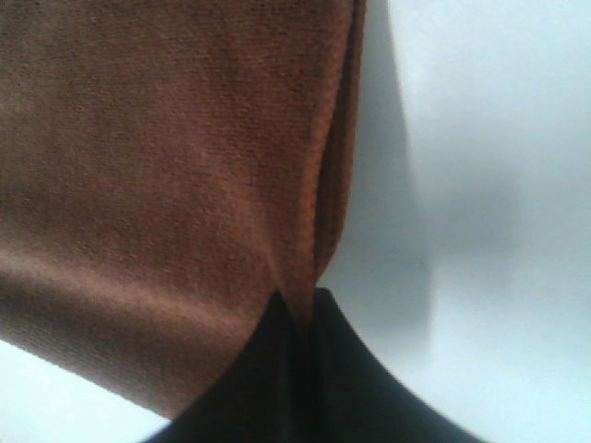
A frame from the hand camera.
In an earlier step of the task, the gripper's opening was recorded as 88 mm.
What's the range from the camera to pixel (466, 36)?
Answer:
4.3 in
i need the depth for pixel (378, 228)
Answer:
5.5 in
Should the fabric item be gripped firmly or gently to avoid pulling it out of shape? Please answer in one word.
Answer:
Gently
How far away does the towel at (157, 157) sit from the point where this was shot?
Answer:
5.7 in
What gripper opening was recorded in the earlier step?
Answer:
The recorded gripper opening was 88 mm.
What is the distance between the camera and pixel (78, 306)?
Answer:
6.7 in
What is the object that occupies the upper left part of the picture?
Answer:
It is a piece of brown fabric, which appears to be a folded cloth or towel.
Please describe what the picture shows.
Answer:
The picture shows a close view of a brown, folded piece of fabric on a pale surface, with a dark, blurred gripper at the bottom edge.
